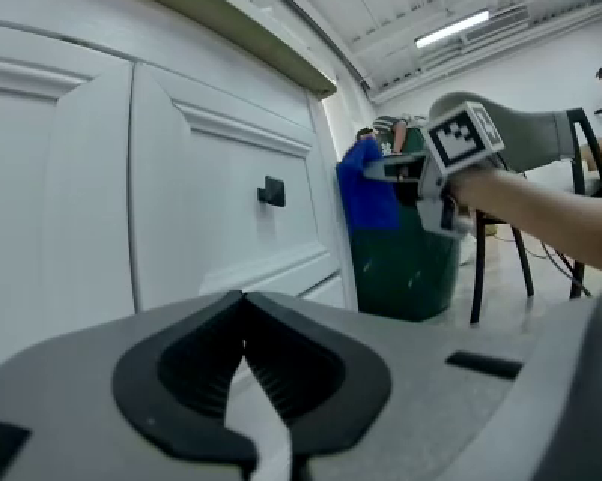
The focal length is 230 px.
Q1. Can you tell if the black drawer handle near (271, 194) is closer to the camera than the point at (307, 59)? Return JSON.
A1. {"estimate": true}

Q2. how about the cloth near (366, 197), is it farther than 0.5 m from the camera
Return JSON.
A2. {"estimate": false}

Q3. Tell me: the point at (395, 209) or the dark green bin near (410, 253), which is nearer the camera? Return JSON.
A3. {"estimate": "point at (395, 209)"}

